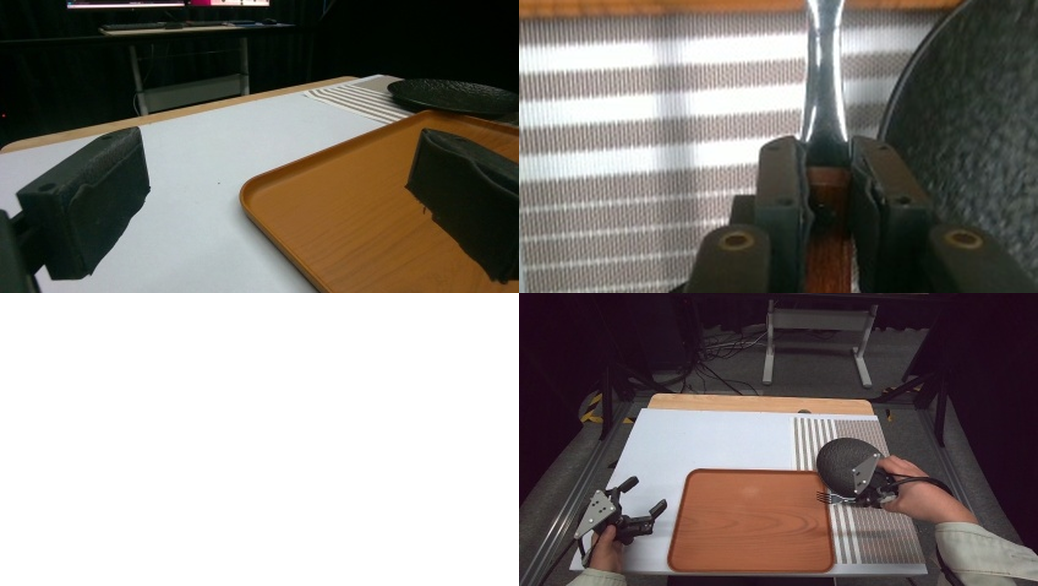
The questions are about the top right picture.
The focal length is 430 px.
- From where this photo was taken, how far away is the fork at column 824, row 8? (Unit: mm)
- Maybe 100 mm.
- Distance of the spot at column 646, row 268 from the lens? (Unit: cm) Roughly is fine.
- About 19 cm.
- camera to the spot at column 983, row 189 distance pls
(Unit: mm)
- It's about 195 mm away.
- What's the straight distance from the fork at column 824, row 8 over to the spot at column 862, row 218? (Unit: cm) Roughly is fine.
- Around 5 cm, point to point.
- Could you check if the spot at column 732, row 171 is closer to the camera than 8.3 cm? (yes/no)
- No.
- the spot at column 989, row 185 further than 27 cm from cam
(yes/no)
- No.
